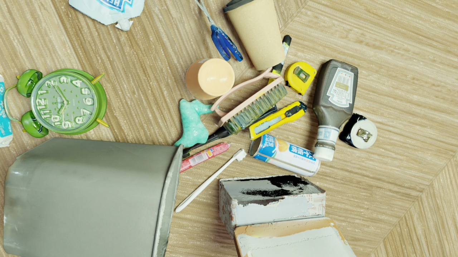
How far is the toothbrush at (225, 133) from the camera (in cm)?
63.4
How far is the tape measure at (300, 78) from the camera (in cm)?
64.8
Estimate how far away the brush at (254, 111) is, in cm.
60.1
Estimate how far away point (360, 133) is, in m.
0.672
